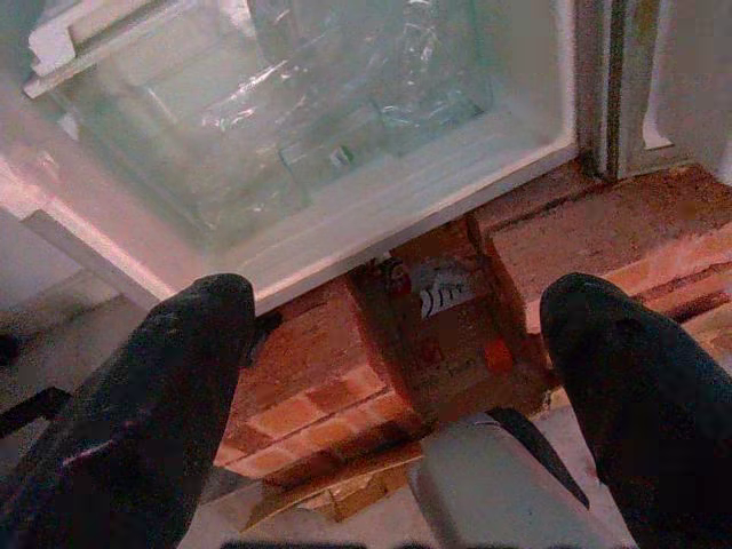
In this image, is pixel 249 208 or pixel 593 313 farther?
pixel 249 208

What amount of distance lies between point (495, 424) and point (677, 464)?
0.207 m

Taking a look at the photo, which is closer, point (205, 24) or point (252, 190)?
point (205, 24)

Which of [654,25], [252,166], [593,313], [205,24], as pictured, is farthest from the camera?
[252,166]

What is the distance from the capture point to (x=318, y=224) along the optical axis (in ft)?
1.577

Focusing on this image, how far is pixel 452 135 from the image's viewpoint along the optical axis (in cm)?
47.7

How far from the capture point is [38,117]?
1.127 feet

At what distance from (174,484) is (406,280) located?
65.0 centimetres

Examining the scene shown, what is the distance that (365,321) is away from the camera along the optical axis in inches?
20.04

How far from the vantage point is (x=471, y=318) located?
630mm

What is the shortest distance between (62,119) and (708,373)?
442mm

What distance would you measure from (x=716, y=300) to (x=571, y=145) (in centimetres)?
21.3

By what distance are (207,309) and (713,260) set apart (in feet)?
1.525

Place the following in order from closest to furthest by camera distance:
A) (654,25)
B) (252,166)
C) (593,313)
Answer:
(593,313)
(654,25)
(252,166)

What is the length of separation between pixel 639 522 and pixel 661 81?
33.4cm

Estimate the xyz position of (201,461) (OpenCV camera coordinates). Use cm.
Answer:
(-2.7, 3.0, 7.5)

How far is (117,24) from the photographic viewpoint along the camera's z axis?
12.91 inches

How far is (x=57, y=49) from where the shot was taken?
1.073ft

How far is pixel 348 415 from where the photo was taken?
50.2 cm

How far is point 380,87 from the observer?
43.9 centimetres

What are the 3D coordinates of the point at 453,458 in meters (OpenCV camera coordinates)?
(0.044, 0.094, 0.243)

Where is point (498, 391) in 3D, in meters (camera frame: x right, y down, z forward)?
(0.155, 0.137, 0.562)

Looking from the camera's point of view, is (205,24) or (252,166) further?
(252,166)
